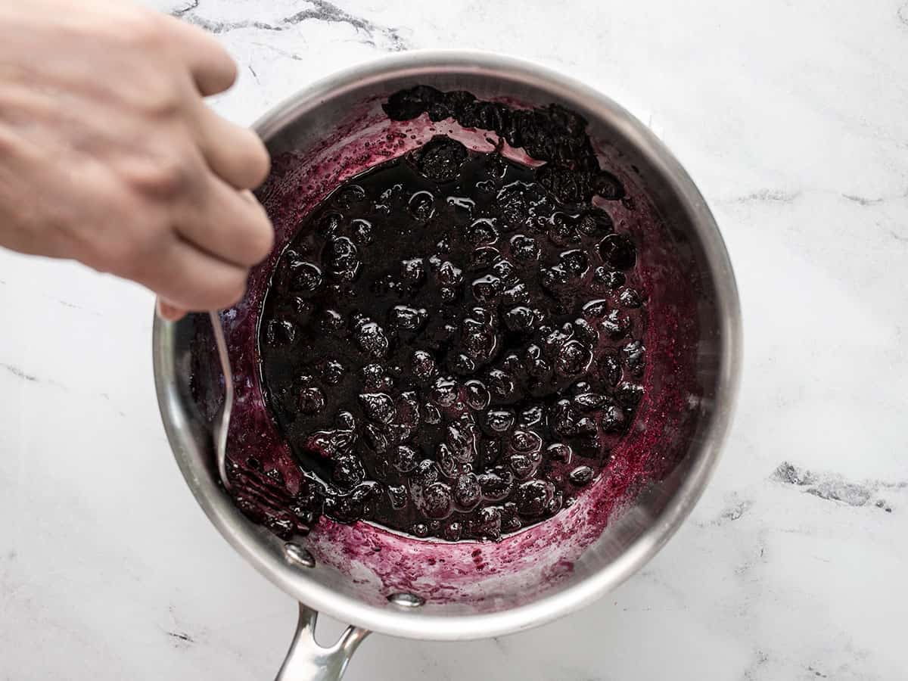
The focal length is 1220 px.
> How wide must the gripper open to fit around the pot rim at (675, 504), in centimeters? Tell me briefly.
The width of the pot rim at (675, 504) is 19.4cm.
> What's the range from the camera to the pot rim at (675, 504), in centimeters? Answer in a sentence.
Along the camera's viewing axis, the pot rim at (675, 504) is 41.5cm out.
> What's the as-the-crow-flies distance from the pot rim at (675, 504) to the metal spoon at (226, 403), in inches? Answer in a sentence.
Measured in 3D, the distance from the pot rim at (675, 504) to the metal spoon at (226, 403) is 6.3in.
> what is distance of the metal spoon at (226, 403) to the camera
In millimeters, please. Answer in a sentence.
From where the picture was taken, the metal spoon at (226, 403) is about 428mm away.
